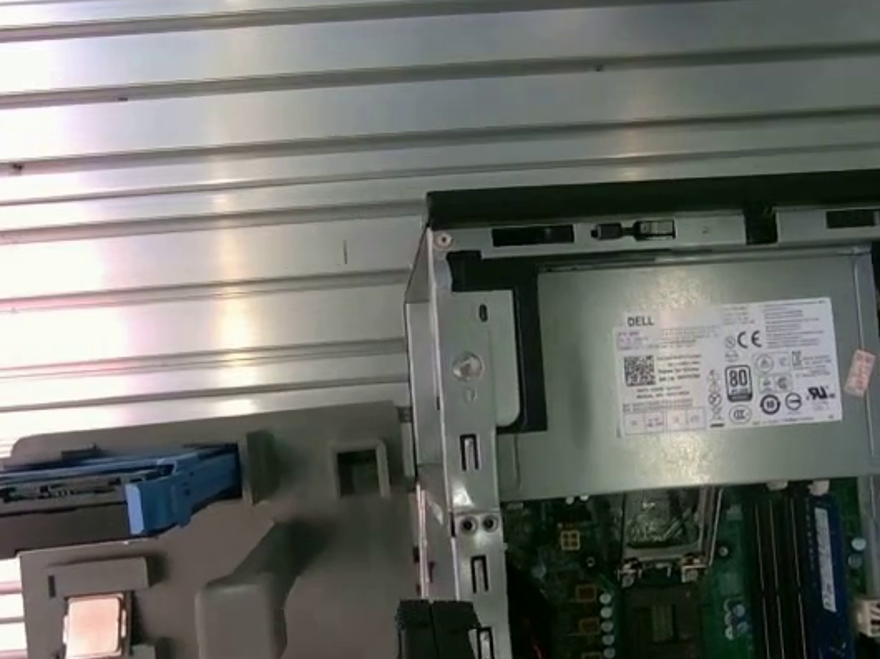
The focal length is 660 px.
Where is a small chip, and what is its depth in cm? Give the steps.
Location: (97, 628)
Edge pixels: (63, 628), (127, 628)
Apparent span = 127 − 63 = 64 px
Physical span ≈ 3.4 cm
Depth = focal length × physical span ÷ apparent span = 660 × 3.4 ÷ 64 = 35.1 cm
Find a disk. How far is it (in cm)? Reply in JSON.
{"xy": [63, 500], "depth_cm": 22.0}
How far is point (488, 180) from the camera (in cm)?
38.8
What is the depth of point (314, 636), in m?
0.365
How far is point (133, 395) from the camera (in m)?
0.377
